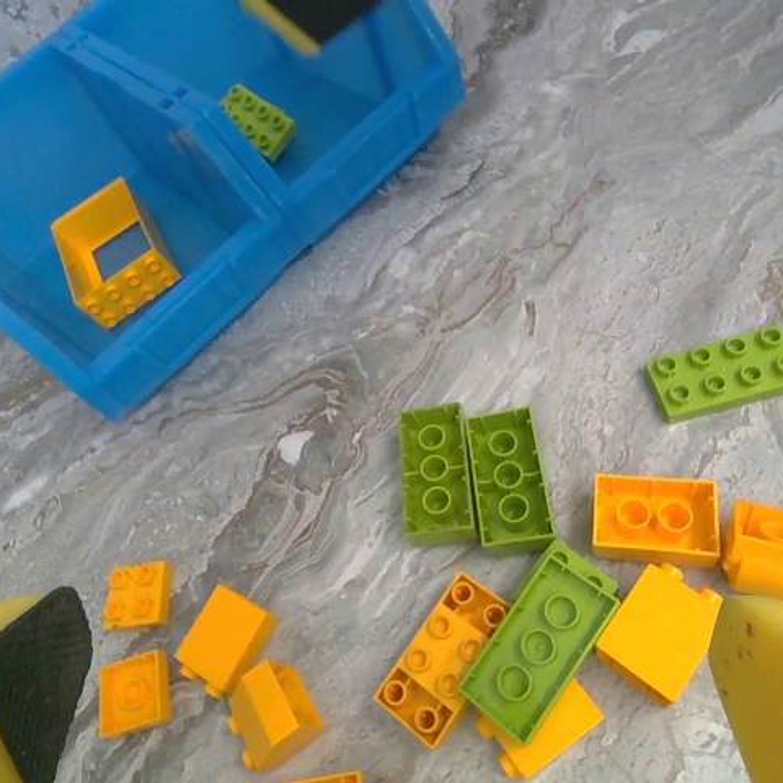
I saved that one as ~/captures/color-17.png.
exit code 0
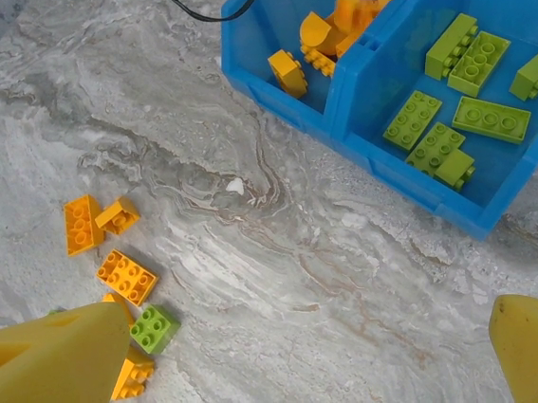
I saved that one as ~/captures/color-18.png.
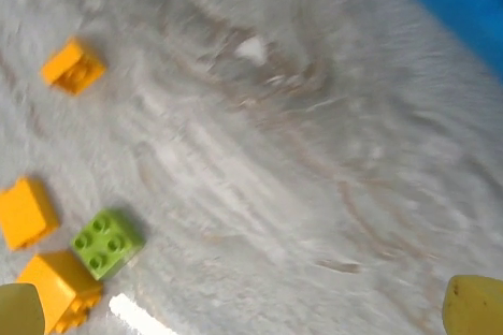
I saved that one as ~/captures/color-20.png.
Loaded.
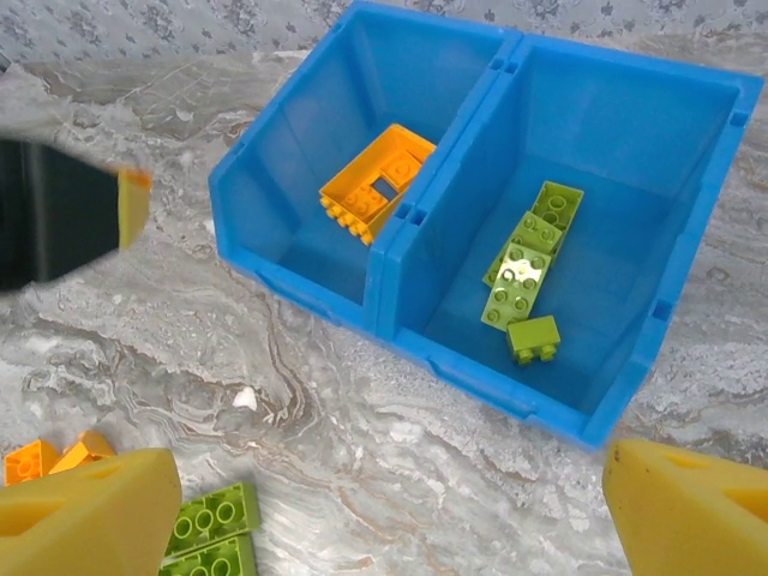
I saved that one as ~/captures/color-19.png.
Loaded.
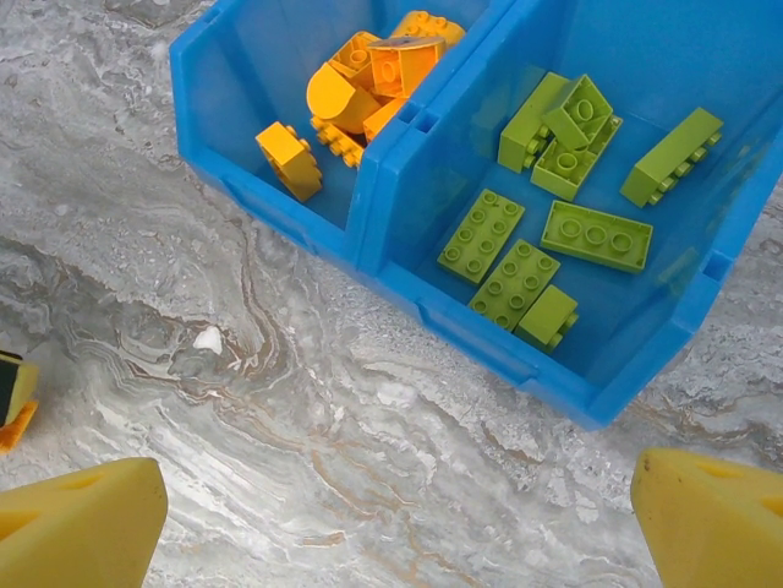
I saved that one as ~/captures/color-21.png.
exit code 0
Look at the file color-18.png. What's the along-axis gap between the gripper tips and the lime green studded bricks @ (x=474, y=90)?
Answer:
295 millimetres
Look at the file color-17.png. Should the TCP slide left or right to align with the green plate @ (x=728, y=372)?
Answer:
Right
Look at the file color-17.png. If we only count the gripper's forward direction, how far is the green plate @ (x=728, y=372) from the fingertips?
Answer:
205 millimetres
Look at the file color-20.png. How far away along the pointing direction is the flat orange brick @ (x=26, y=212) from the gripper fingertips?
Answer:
165 millimetres
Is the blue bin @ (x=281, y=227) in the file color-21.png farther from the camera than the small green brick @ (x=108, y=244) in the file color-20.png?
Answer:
Yes
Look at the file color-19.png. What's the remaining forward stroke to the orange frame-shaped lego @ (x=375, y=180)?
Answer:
372 millimetres
